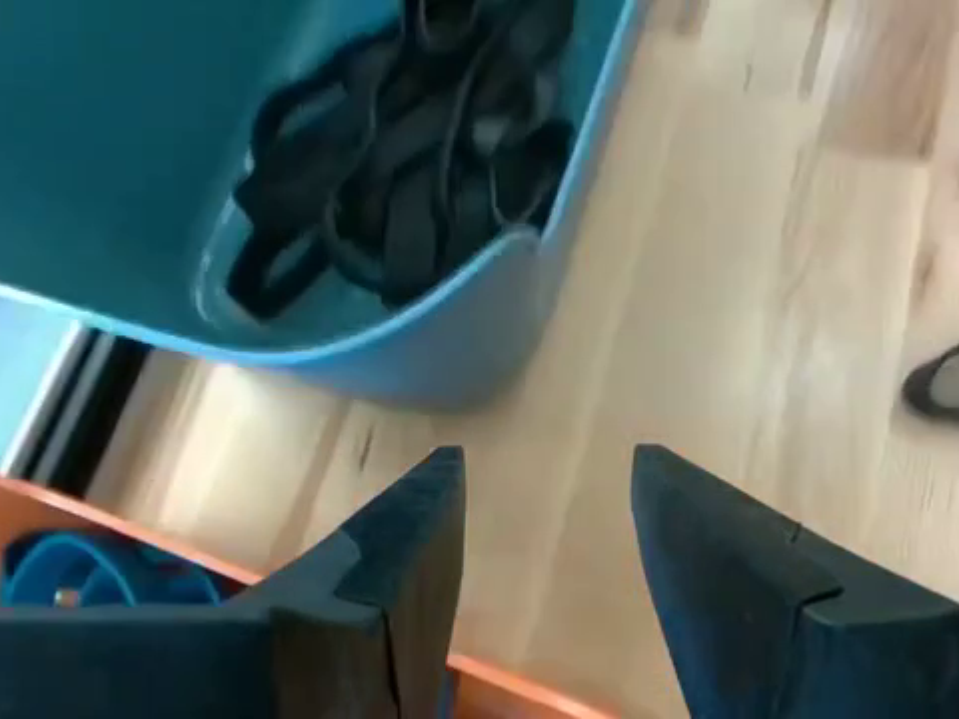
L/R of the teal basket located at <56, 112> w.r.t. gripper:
Left.
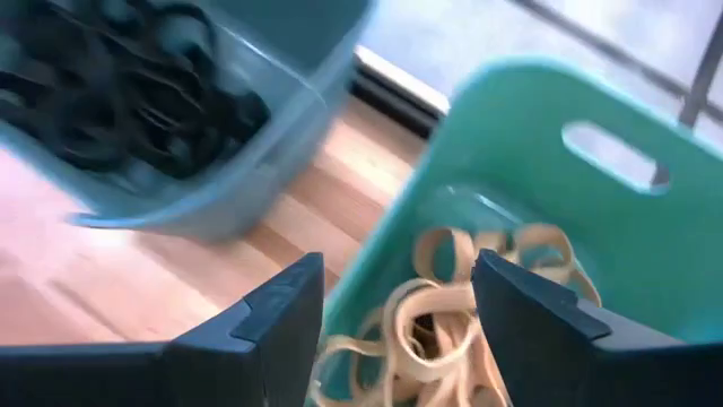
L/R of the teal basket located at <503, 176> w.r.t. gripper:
Right.
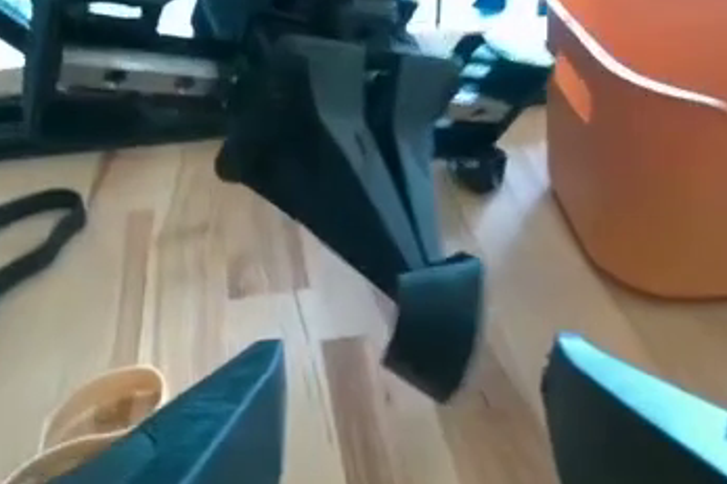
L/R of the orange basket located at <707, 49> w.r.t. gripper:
Right.
